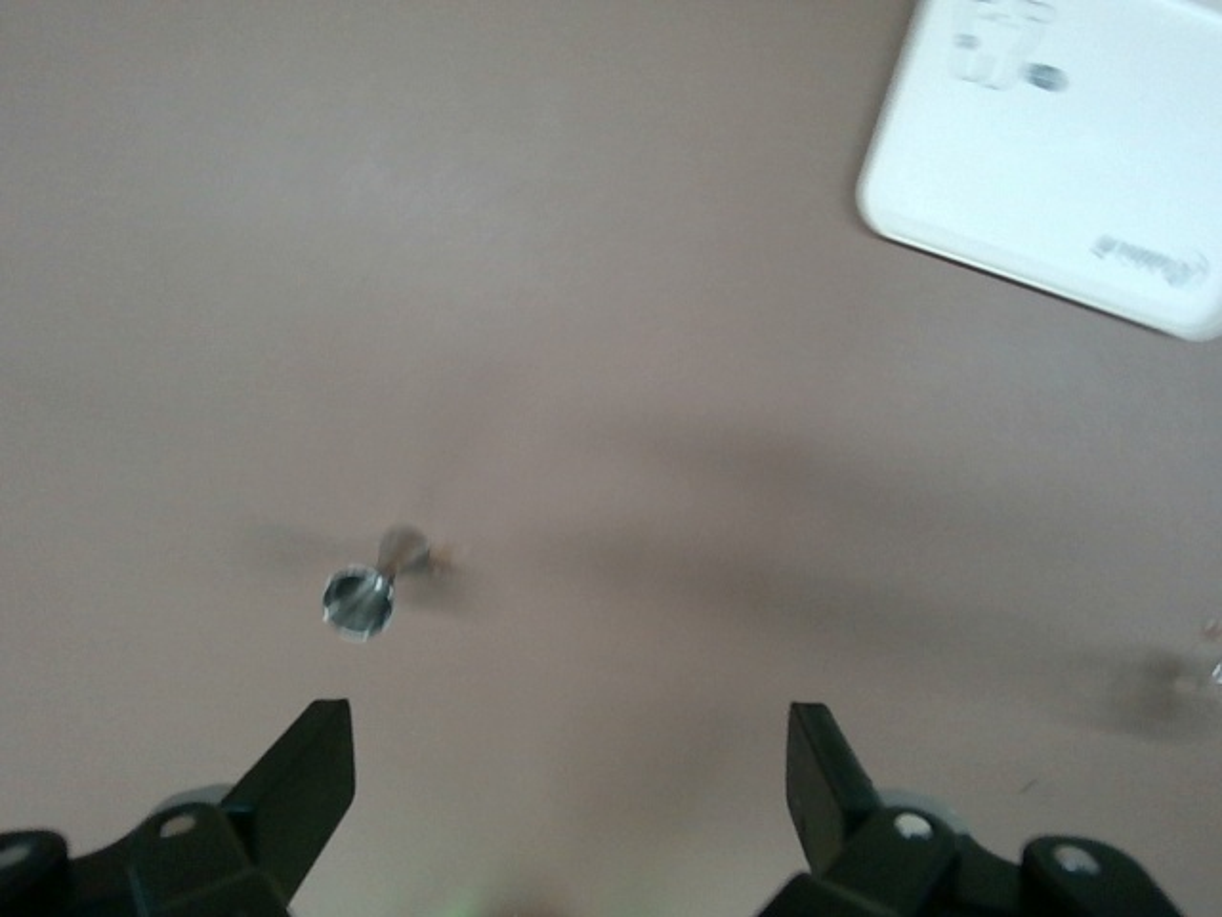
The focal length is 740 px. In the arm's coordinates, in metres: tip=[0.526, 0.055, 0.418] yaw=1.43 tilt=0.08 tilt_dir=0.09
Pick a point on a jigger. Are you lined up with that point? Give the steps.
Jigger: pixel (359, 598)
Where the gripper would land: (594, 457)
Error right in the image ~ -0.158 m
Error up in the image ~ -0.077 m
Image right, in the arm's axes = (cos(yaw), sin(yaw)) = (cos(1.43), sin(1.43)) = (0.140, 0.990)
Image up, in the arm's axes = (-sin(yaw), cos(yaw)) = (-0.990, 0.140)
Move = error right * image right + error up * image up = -0.158 * (0.140, 0.990) + (-0.077) * (-0.990, 0.140) = (0.054, -0.167) m
Target = tip + move = (0.526, 0.055) + (0.054, -0.167) = (0.580, -0.112) m
Distance to move = sqrt(0.054**2 + (-0.167)**2) = 0.176 m
Lined up (within 0.02 m)? 0.176 >= 0.02, so no
